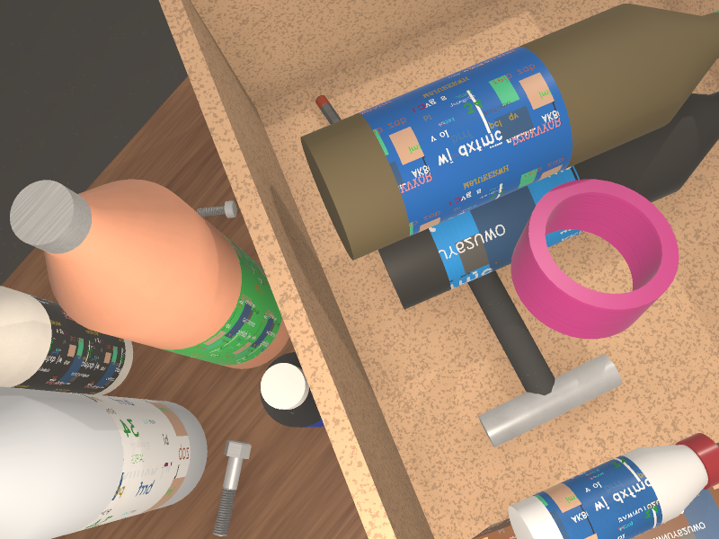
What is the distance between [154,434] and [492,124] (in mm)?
312

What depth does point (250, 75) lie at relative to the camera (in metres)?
0.592

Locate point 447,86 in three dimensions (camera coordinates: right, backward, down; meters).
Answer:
(0.055, -0.436, -0.115)

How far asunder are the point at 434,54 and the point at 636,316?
31.4 centimetres

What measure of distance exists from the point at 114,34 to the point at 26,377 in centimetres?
114.4

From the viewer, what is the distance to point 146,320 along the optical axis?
1.203ft

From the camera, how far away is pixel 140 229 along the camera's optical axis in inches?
13.62

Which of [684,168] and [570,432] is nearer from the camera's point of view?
[684,168]

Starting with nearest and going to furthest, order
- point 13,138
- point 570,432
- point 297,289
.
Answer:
point 297,289 < point 570,432 < point 13,138

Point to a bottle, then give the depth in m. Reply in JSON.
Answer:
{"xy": [151, 271], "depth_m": 0.352}

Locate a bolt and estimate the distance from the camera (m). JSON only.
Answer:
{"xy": [230, 483], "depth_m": 0.562}

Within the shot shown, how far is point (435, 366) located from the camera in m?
0.573

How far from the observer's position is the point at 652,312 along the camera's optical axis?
0.561m

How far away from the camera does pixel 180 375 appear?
60.2 centimetres

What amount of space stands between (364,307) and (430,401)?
0.096 meters

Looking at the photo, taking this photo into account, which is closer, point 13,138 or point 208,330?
point 208,330

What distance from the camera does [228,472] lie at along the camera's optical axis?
56.4 centimetres

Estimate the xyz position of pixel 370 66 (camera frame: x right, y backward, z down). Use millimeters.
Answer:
(10, -641, -187)

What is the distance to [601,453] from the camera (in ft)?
1.779
